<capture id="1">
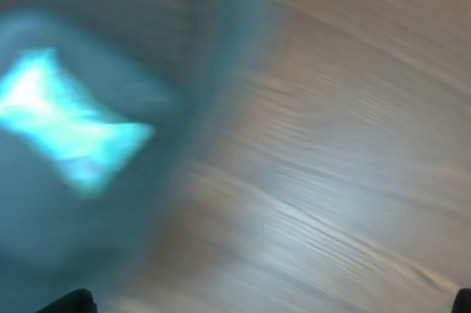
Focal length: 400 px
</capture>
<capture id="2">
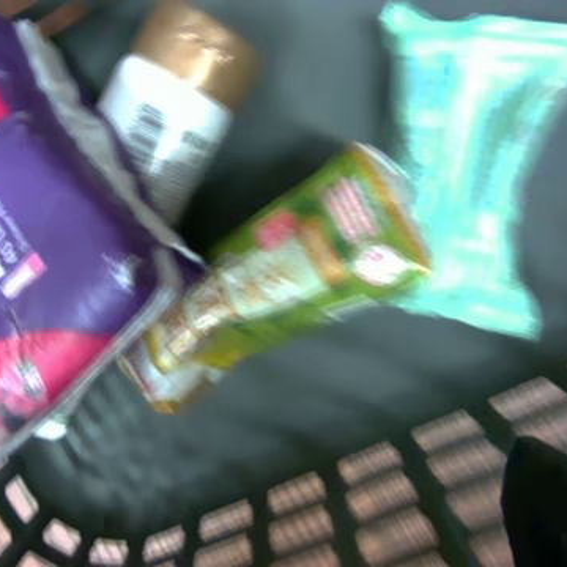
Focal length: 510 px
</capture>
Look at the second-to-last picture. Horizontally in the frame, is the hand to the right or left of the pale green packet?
right
